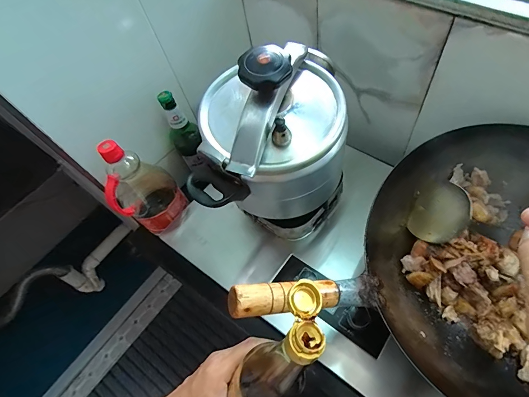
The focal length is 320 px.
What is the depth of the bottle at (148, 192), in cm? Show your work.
Endpoints: (96, 150), (188, 203)
Real size ≈ 21.2 cm
Apparent size = sqrt((188 - 96)^2 + (203 - 150)^2) = 106 px
Depth = focal length * real size / apparent size = 320 * 21.2 / 106 = 64.0 cm
